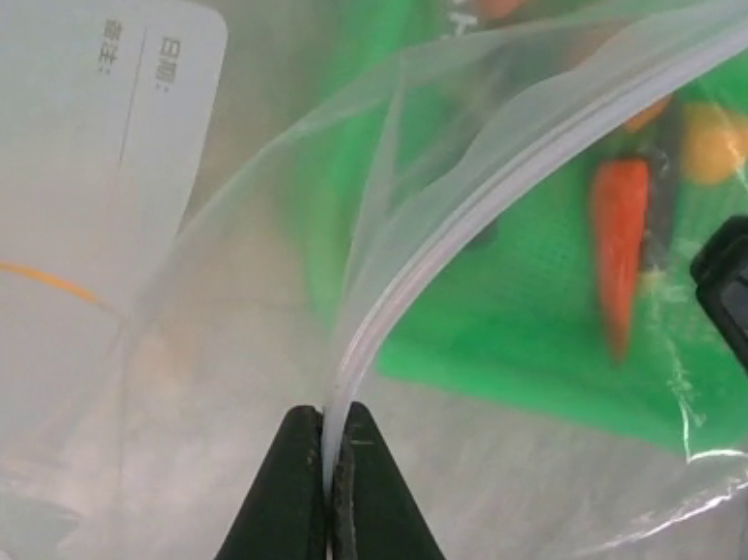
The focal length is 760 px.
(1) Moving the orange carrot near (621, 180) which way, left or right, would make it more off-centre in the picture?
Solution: right
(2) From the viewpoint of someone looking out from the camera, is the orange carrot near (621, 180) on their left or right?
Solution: right
